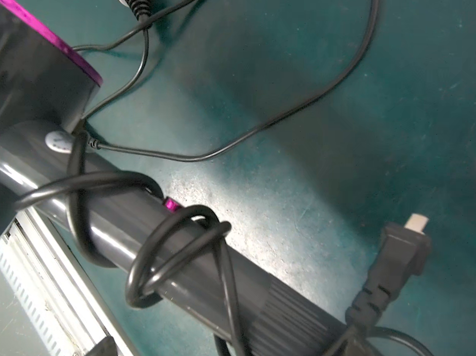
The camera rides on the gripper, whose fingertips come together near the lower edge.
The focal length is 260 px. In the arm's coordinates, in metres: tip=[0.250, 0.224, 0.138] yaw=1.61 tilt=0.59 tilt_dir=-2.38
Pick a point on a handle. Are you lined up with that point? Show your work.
Handle: pixel (249, 300)
Going straight down, the gripper lands at: (235, 343)
Gap right in the image ~ 0.004 m
Gap up in the image ~ 0.015 m
Image right, in the arm's axes = (cos(yaw), sin(yaw)) = (cos(1.61), sin(1.61)) = (-0.039, 0.999)
Image up, in the arm's axes = (-sin(yaw), cos(yaw)) = (-0.999, -0.039)
Move = gap right * image right + gap up * image up = 0.004 * (-0.039, 0.999) + 0.015 * (-0.999, -0.039) = (-0.015, 0.003) m
Target = tip + move = (0.250, 0.224) + (-0.015, 0.003) = (0.235, 0.227) m
Distance to move = sqrt((-0.015)**2 + 0.003**2) = 0.015 m
Lined up (within 0.02 m)? 0.015 < 0.02, so yes
